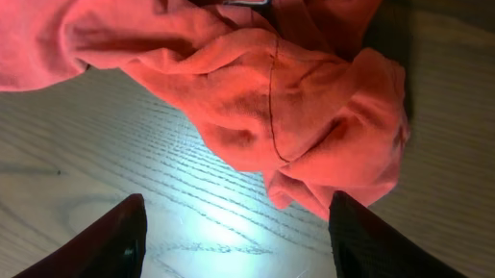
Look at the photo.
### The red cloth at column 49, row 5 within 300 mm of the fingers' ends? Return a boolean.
True

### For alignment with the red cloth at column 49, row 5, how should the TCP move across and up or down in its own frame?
138 mm to the left, 42 mm up

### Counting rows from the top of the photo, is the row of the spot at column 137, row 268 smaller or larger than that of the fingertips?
Larger

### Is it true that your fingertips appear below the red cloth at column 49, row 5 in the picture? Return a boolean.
True

